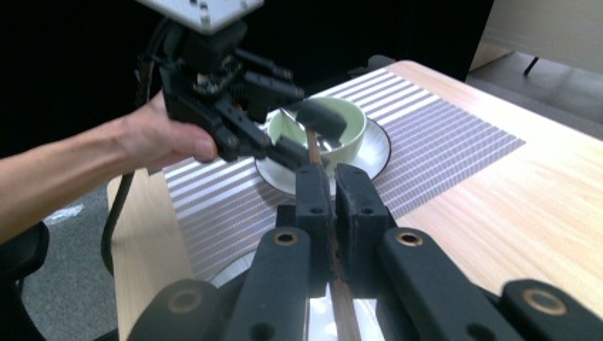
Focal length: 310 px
| camera depth of the point at (x=394, y=122) | 486 mm |
| range delta the point at (x=187, y=189) minus the point at (x=388, y=307) | 364 mm |
| proximity winner the point at (x=369, y=50) vs the point at (x=534, y=117) | the point at (x=534, y=117) |
| the point at (x=487, y=112) → the point at (x=369, y=50) length | 1396 mm |
| sensor-to-point at (x=487, y=112) distance | 474 mm |
| camera range to the point at (x=428, y=71) | 591 mm |
